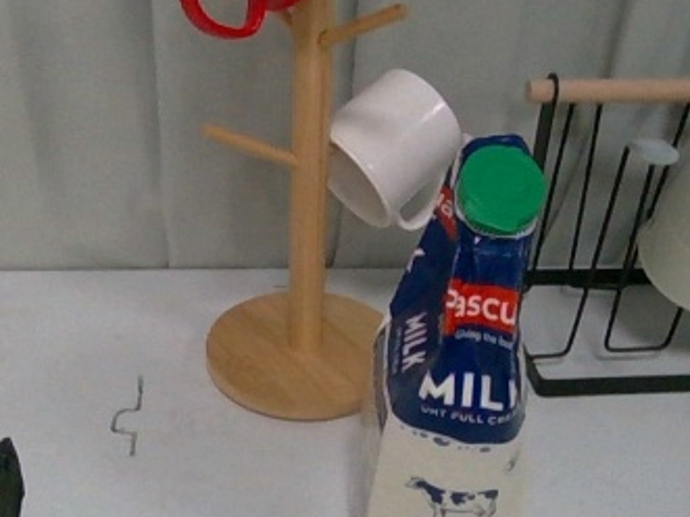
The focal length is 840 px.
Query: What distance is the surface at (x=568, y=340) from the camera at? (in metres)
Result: 0.567 metres.
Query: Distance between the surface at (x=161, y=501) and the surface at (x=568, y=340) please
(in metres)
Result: 0.290 metres.
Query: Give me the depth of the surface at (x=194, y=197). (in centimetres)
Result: 57.2 centimetres.
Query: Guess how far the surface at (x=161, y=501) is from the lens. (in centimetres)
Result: 42.8 centimetres.
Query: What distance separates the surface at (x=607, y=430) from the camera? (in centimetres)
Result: 49.9 centimetres.
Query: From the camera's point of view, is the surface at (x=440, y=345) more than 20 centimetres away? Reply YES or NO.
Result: YES.
